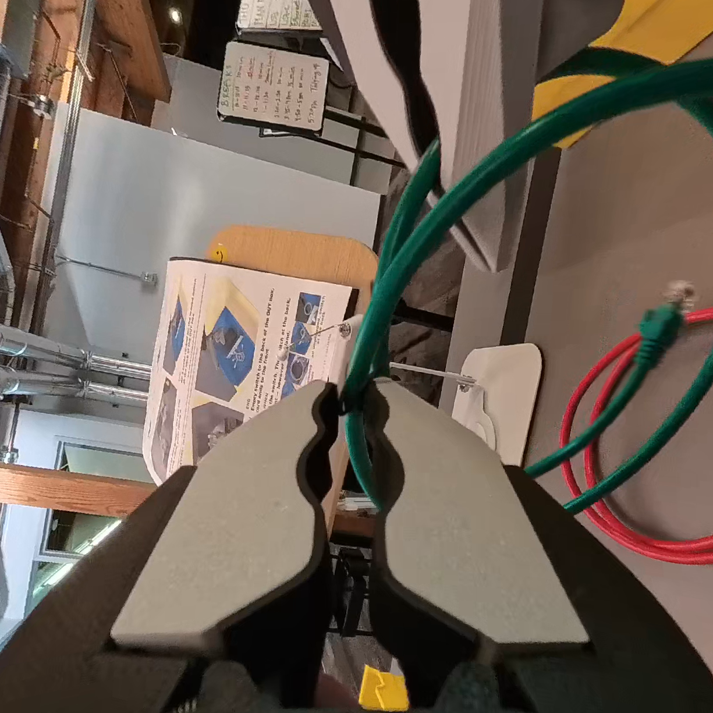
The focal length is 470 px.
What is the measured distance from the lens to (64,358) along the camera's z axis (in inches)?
146.69

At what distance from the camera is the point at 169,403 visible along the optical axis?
574 millimetres

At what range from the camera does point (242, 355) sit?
1.604ft

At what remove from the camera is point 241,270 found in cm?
49.5

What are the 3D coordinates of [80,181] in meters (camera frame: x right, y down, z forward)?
(-2.487, -1.509, 4.458)

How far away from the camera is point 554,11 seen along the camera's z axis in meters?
0.120

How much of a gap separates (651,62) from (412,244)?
74mm

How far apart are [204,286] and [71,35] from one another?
5.438 m

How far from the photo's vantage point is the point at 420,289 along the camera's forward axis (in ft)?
10.918

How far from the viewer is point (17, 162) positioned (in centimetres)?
383.9

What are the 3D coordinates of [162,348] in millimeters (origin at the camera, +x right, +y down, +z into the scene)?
(-263, -5, 638)

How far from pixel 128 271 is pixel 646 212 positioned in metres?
4.758

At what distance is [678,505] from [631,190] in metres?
0.232

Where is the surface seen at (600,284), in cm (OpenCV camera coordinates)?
(18.6, -5.1, 37.3)

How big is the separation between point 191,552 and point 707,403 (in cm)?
28.8

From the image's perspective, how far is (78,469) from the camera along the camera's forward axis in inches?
148.84

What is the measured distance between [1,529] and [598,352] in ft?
14.468

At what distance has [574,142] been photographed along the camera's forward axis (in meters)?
0.455
